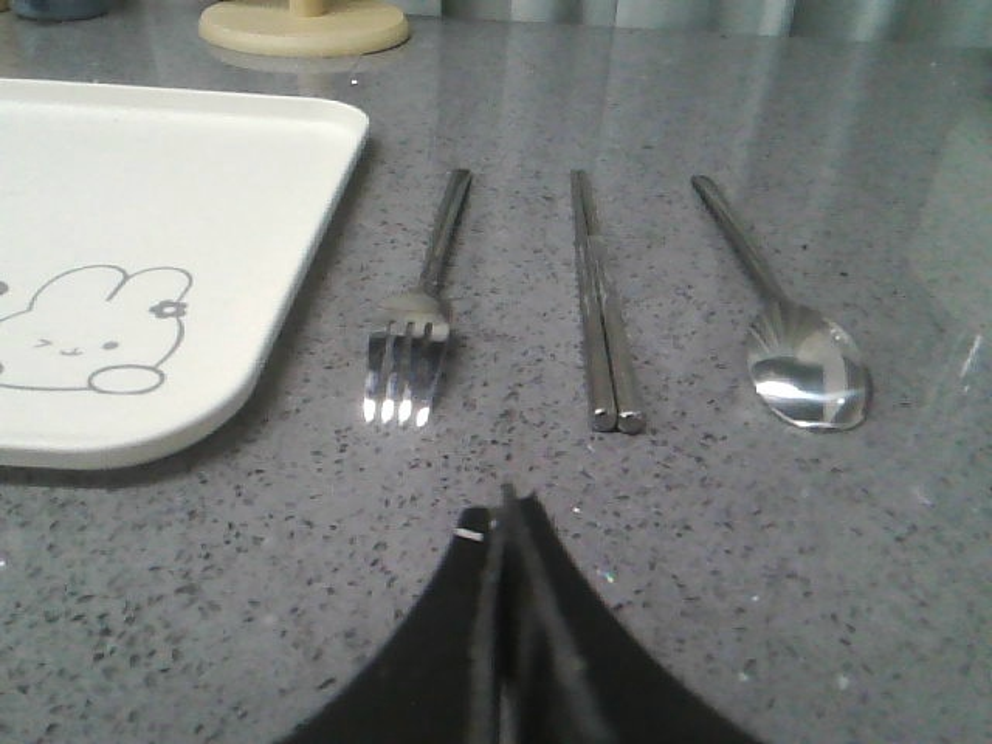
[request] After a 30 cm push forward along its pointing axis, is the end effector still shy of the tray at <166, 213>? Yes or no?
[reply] no
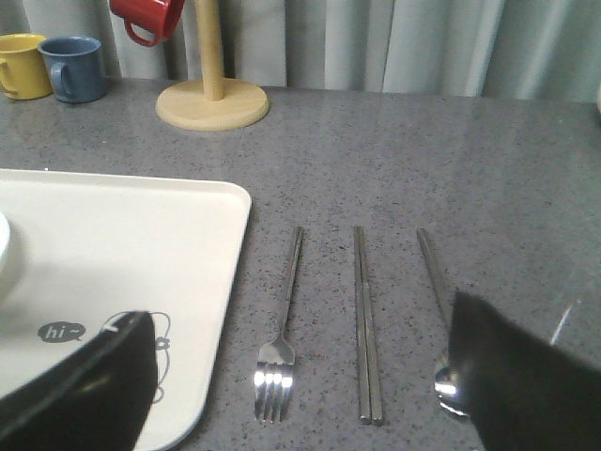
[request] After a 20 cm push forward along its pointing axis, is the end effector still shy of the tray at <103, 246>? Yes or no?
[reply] yes
